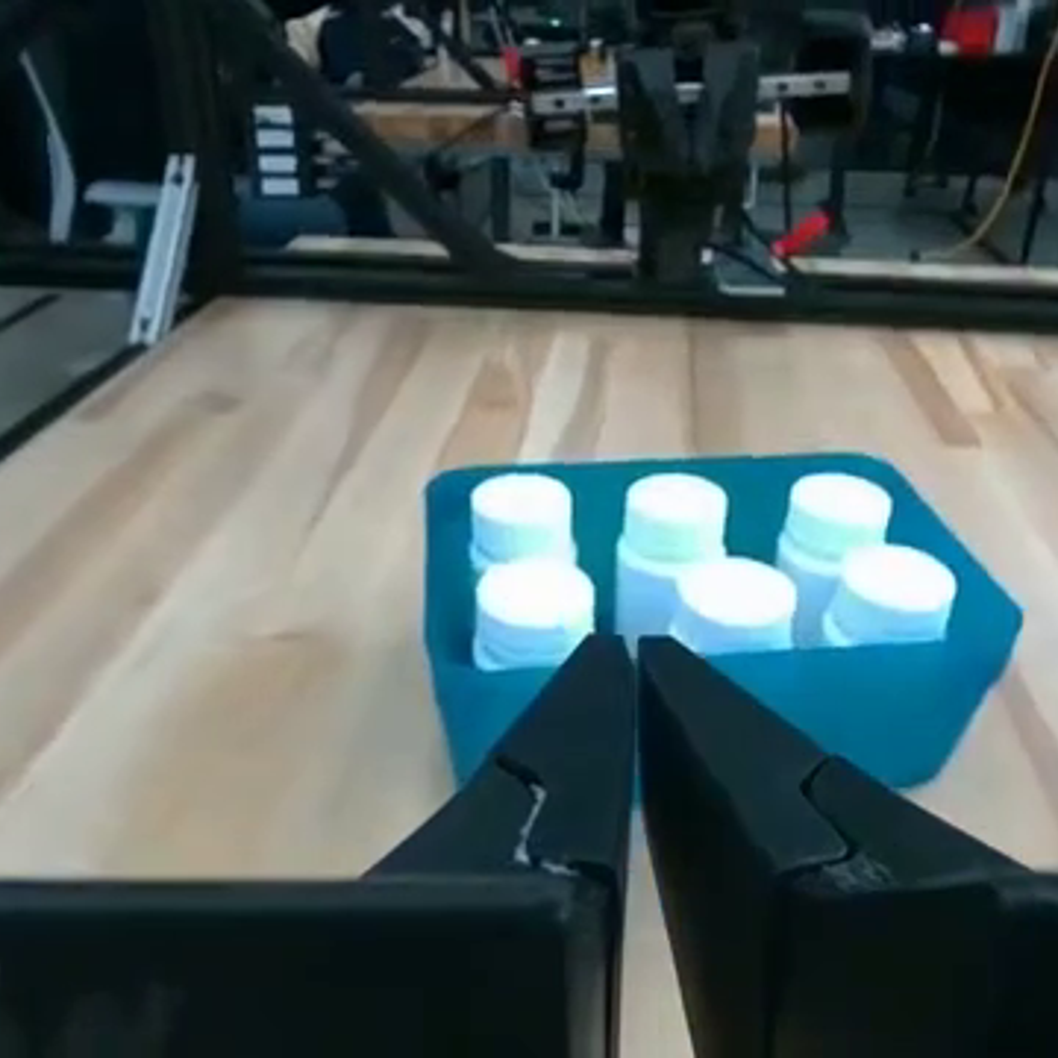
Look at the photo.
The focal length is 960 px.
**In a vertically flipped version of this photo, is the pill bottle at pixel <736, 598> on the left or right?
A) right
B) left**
A

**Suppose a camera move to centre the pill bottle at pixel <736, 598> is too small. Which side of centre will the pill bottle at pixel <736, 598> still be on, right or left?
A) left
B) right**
B

